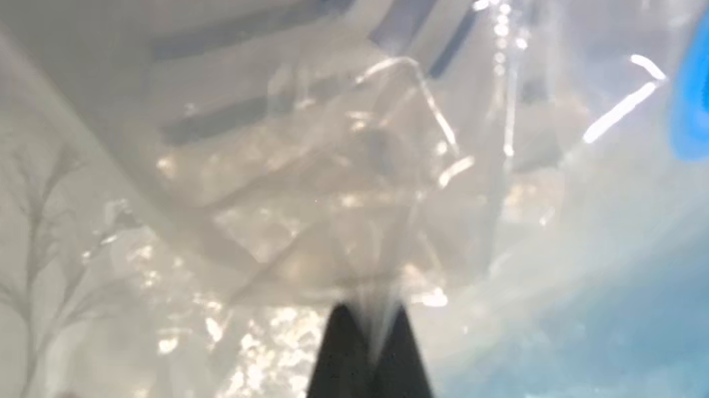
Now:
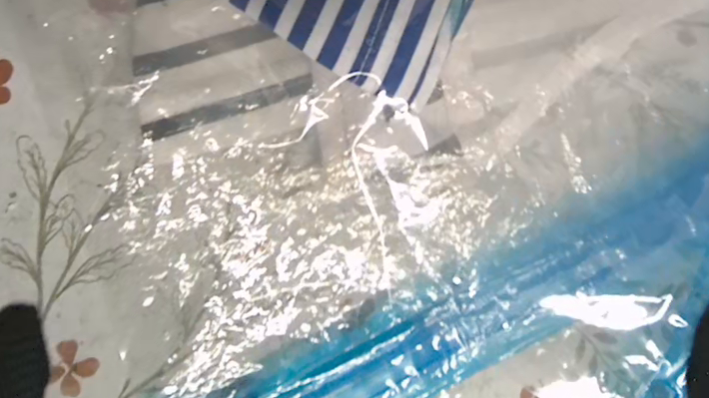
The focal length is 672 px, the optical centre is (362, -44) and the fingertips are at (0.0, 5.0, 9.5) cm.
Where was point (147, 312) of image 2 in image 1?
[166, 360]
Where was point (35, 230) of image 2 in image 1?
[24, 255]
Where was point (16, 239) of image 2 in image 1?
out of view
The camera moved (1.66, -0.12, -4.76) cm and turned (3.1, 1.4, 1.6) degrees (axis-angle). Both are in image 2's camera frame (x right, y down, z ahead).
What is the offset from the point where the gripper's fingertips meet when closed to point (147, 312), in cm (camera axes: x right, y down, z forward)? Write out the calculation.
Same point in image 1: (166, 360)
Lens distortion: small
Corrected for the turn = (166, 360) rotated by (-3.1, -1.4, -1.6) degrees = (153, 420)
Disparity in y = 420 - 312 = 108 px
Pixels from centre = 420 - (-44) = 464 px
Depth = (focal length * move down - pixels from centre * move ahead) / disparity = (672 * (-0.12) - 464 * (-4.76)) / 108 = (-80.64 - (-2208.64)) / 108 = 2128 / 108 = 19.7 cm
Right of the camera ~ -6.3 cm
Down from the camera ~ 9.8 cm
From the fingertips = (right, down, depth) - fingertips = (-6.3, 9.8, 19.7) - (0.0, 5.0, 9.5) = (-6.3, 4.8, 10.2) cm
Between the fingers? no
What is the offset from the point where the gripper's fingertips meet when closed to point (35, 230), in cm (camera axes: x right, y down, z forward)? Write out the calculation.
Same point in image 1: (24, 255)
Lens distortion: small
Corrected for the turn = (24, 255) rotated by (-3.1, -1.4, -1.6) degrees = (3, 314)
Disparity in y = 314 - 230 = 84 px
Pixels from centre = 314 - (-44) = 358 px
Depth = (focal length * move down - pixels from centre * move ahead) / disparity = (672 * (-0.12) - 358 * (-4.76)) / 84 = (-80.64 - (-1704.08)) / 84 = 1623.44 / 84 = 19.3 cm
Right of the camera ~ -9.4 cm
Down from the camera ~ 7.4 cm
From the fingertips = (right, down, depth) - fingertips = (-9.4, 7.4, 19.3) - (0.0, 5.0, 9.5) = (-9.4, 2.4, 9.8) cm
Between the fingers? no
